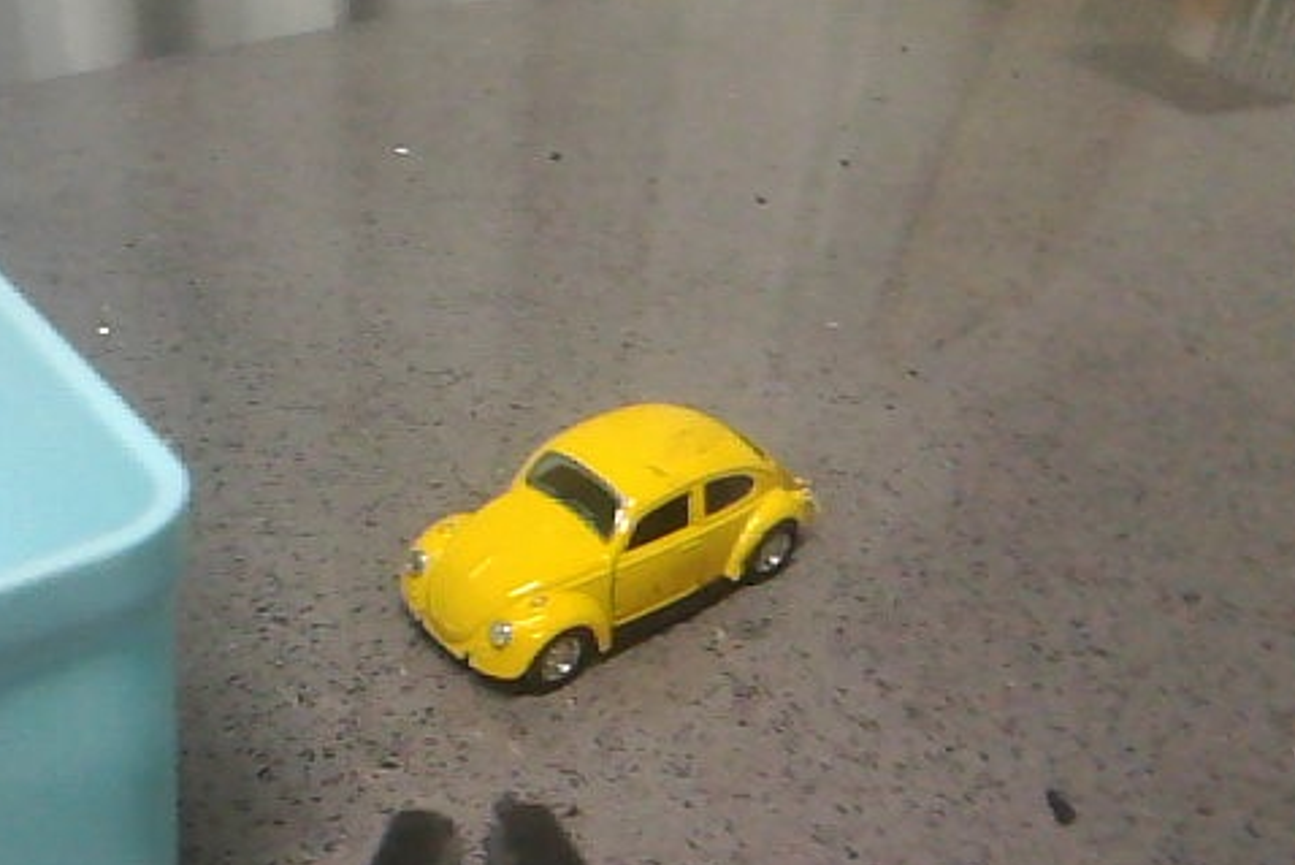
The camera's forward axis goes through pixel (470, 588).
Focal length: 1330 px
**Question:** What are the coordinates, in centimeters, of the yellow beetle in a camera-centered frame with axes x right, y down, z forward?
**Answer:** (3.9, -1.8, 29.7)

